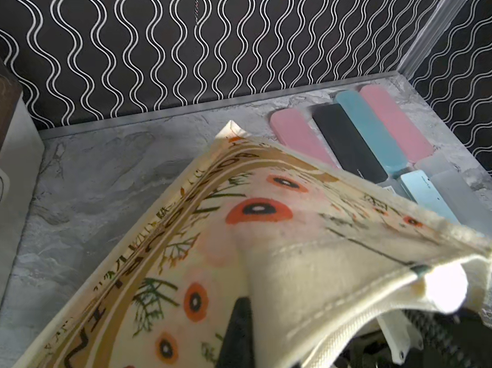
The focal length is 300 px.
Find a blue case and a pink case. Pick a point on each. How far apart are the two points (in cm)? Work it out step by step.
Blue case: at (379, 139), depth ≈ 66.2 cm
Pink case: at (415, 145), depth ≈ 67.9 cm
Offset across the image ≈ 8.9 cm
Depth offset = 67.9 - 66.2 = 1.7 cm
Total distance = sqrt(offset across the image^2 + depth offset^2) = sqrt(8.9^2 + 1.7^2) = 9.1 cm
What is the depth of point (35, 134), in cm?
44.9
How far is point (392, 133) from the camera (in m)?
0.687
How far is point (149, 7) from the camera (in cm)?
46.2
